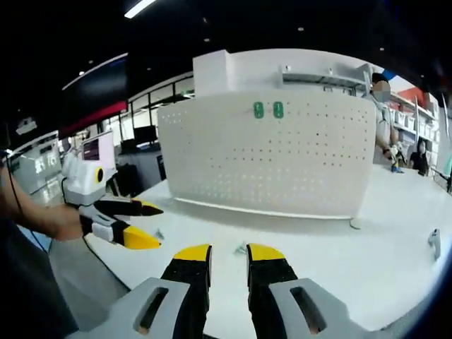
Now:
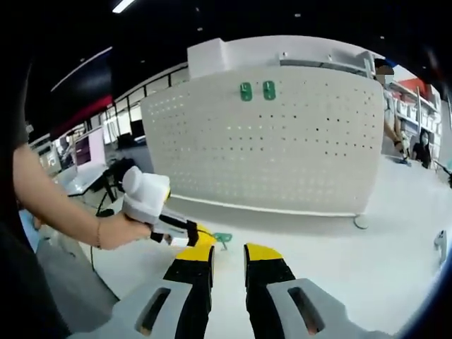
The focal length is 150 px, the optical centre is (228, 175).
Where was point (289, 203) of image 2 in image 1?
[292, 208]
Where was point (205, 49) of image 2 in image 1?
[210, 60]
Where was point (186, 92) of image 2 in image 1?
[204, 106]
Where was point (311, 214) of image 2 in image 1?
[311, 217]
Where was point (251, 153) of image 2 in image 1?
[257, 163]
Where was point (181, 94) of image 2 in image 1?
[200, 107]
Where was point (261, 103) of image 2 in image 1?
[271, 120]
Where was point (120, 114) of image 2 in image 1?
[123, 119]
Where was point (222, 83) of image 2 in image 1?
[237, 101]
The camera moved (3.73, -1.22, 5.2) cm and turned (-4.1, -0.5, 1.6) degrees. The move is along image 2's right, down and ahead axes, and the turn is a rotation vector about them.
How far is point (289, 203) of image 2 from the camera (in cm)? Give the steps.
In image 1: (292, 208)
Lens distortion: too large to triangulate
Depth ≈ 37.8 cm
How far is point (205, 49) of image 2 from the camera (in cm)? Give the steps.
In image 1: (210, 60)
Lens distortion: too large to triangulate
Depth ≈ 206.6 cm
